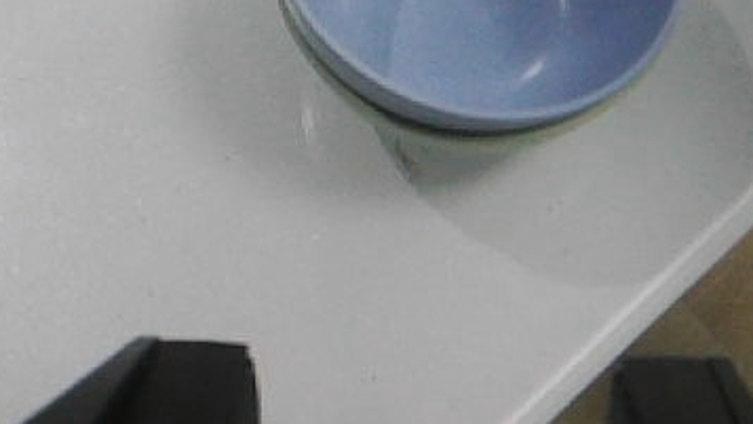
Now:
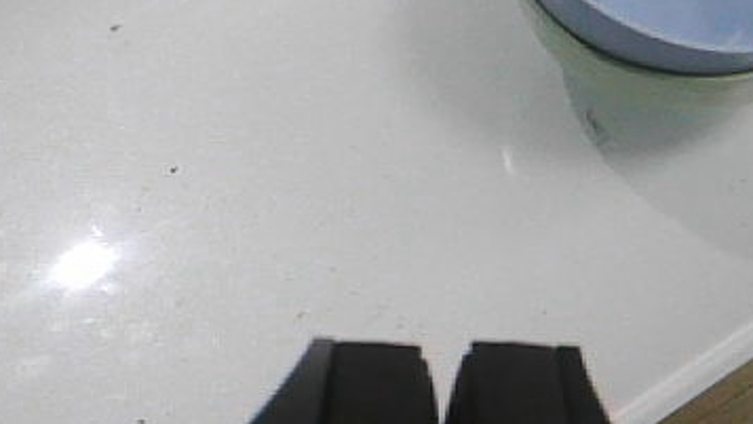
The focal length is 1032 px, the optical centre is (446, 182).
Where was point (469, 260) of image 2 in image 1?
[290, 331]
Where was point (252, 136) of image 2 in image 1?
[29, 218]
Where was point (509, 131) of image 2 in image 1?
[316, 177]
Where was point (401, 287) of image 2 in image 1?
hidden
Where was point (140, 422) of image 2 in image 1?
out of view
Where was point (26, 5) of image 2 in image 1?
out of view
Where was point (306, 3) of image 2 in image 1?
[69, 47]
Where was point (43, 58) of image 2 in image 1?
out of view
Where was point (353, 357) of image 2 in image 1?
on the gripper
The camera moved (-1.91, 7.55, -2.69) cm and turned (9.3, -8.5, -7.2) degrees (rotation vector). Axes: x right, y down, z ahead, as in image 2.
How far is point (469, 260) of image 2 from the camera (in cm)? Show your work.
In image 1: (290, 331)
Lens distortion: small
Without the rotation = (290, 331) rotated by (-9.3, 8.5, 7.2) degrees = (413, 493)
Disparity in y = 493 - 260 = 233 px
Pixels from centre = 493 - 182 = 311 px
Depth = (focal length * move down - pixels from centre * move ahead) / disparity = (1032 * 7.55 - 311 * (-2.69)) / 233 = (7791.6 - (-836.59)) / 233 = 8628.19 / 233 = 37.0 cm
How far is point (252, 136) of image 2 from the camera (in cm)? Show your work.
In image 1: (29, 218)
Lens distortion: small
Without the rotation = (29, 218) rotated by (-9.3, 8.5, 7.2) degrees = (182, 340)
Disparity in y = 340 - 136 = 204 px
Pixels from centre = 340 - 182 = 158 px
Depth = (focal length * move down - pixels from centre * move ahead) / disparity = (1032 * 7.55 - 158 * (-2.69)) / 204 = (7791.6 - (-425.02)) / 204 = 8216.62 / 204 = 40.3 cm
